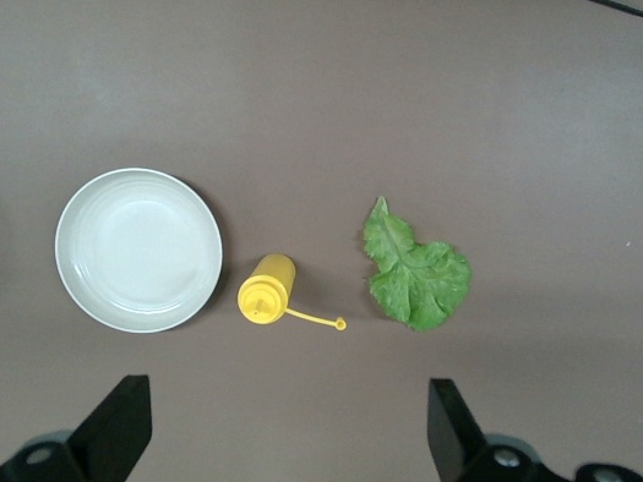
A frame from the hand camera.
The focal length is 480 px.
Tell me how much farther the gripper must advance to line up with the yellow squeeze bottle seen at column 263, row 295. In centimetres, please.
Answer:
Approximately 26.6 centimetres.
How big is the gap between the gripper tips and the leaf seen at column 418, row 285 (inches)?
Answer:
Approximately 16.7 inches.
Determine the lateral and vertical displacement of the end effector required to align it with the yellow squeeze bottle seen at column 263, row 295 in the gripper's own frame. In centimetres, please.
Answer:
4.3 centimetres to the left / 4.2 centimetres down.
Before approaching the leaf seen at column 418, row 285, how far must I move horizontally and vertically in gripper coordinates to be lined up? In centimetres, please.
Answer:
12.6 centimetres to the right / 6.9 centimetres down.
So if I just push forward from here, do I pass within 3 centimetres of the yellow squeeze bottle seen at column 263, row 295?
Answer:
Nope.
